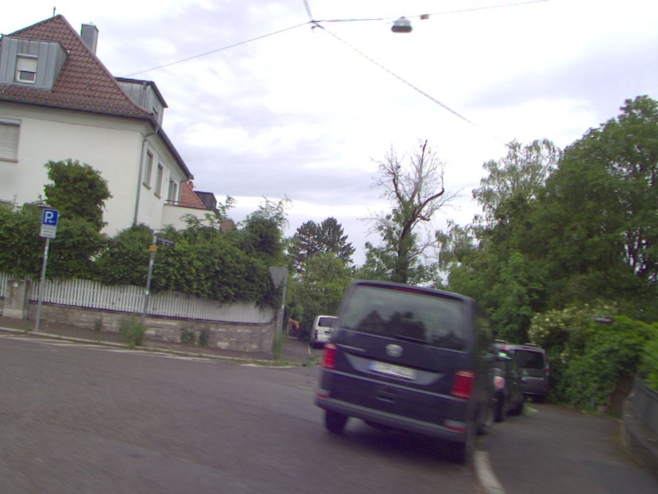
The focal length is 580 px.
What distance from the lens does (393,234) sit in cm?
4048

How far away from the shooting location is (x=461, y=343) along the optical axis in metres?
6.55

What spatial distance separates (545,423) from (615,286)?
476 inches

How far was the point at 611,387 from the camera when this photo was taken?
55.7 ft

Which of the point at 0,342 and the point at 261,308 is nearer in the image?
the point at 0,342

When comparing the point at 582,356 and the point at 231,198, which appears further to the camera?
the point at 231,198

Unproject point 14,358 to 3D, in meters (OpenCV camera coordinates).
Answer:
(-5.11, 1.73, 8.87)

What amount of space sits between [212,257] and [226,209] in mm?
2153

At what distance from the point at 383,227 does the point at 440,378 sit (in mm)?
34153

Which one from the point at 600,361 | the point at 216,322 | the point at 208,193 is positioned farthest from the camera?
the point at 208,193

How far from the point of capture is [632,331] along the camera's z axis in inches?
669

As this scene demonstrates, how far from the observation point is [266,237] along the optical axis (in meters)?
21.7

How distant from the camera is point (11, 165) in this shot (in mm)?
21960

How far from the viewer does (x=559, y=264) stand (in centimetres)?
2301

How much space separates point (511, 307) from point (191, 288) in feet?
39.7

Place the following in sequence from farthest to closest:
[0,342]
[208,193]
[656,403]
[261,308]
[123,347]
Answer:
[208,193]
[261,308]
[123,347]
[0,342]
[656,403]

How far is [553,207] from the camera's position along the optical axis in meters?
23.5

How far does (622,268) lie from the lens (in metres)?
21.3

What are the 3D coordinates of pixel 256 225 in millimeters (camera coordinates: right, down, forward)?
(-2712, -744, 21396)

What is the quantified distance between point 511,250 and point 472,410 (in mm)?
19991

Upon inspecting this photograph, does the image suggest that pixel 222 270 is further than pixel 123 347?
Yes

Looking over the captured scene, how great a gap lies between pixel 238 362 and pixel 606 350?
10.5 metres

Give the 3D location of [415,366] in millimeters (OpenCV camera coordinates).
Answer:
(956, 1289, 6440)
